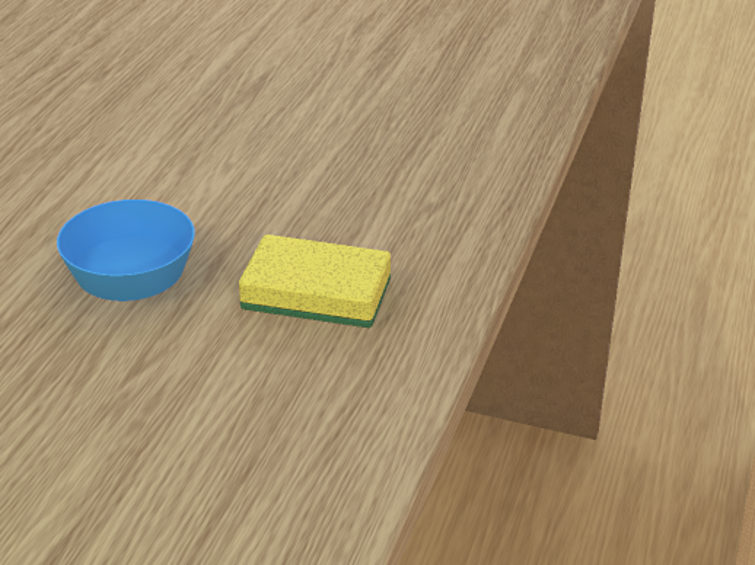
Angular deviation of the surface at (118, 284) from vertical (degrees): 18
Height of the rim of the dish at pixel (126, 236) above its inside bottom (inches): 1.1
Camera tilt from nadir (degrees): 54
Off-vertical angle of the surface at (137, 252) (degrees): 90
